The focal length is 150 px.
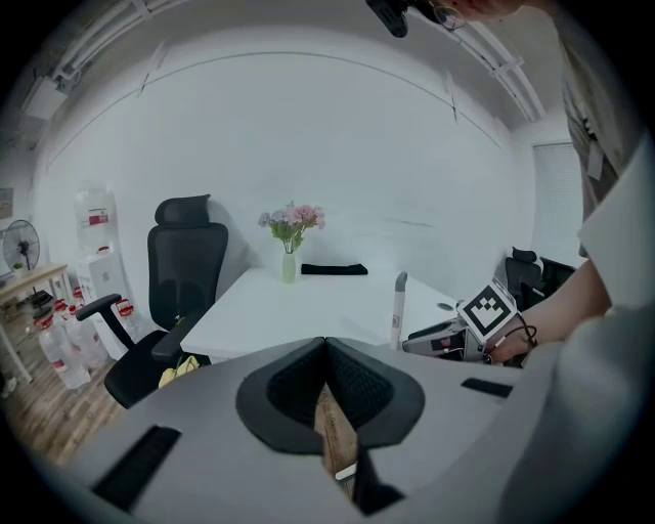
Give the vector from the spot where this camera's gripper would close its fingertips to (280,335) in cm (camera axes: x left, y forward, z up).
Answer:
(11.1, 22.8, -11.7)

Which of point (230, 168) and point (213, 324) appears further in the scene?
point (230, 168)

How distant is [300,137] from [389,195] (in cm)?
60.2

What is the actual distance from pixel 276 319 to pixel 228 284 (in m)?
0.614

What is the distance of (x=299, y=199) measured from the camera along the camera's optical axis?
77.5 centimetres

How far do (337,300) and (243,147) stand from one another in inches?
34.85

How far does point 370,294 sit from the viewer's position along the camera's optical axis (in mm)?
595

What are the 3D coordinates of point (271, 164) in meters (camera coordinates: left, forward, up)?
(0.274, 0.701, 0.513)

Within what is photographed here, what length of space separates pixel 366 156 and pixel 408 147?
0.320m

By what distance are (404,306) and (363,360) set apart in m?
0.519

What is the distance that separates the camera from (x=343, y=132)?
2.312ft

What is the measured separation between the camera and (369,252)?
3.027 feet

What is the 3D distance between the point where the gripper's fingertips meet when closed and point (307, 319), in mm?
323

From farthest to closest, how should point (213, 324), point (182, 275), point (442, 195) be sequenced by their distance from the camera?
point (442, 195)
point (182, 275)
point (213, 324)

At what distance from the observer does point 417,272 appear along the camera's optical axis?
3.362 ft

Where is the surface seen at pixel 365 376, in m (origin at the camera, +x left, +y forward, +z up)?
(-0.020, 0.062, -0.054)

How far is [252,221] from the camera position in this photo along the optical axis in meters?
0.765

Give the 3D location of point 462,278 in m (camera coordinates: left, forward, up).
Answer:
(-1.268, 1.149, -0.147)

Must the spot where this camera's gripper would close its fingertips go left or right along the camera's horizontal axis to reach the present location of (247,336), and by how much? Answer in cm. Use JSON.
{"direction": "left", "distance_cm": 18.8}

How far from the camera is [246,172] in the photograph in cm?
68.9

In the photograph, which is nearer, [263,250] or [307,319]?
[307,319]

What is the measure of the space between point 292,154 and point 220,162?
39.0 centimetres

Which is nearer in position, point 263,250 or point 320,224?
point 320,224

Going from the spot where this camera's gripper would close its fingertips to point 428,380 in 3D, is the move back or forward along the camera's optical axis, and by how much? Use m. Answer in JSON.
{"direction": "back", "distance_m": 0.064}

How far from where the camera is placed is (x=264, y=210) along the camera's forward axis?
0.761 m

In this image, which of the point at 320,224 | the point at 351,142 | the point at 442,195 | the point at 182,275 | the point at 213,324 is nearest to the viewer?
the point at 213,324

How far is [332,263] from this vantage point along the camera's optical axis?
0.903 meters
